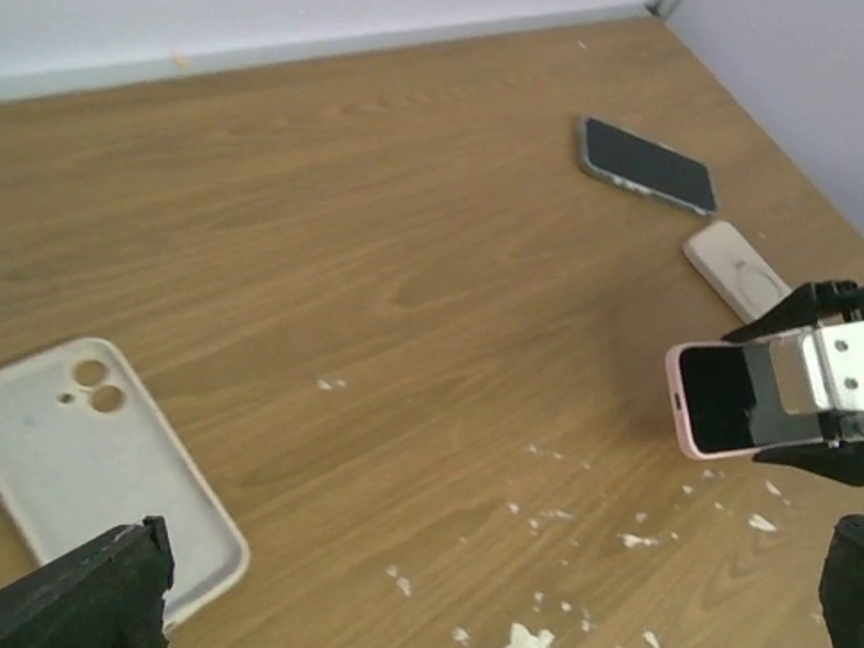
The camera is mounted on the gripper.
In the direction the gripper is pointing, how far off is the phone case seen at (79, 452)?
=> Approx. 20.7 centimeters
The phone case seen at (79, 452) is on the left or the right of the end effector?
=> Left
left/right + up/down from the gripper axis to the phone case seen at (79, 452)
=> Left 20.1 centimeters; down 13.7 centimeters
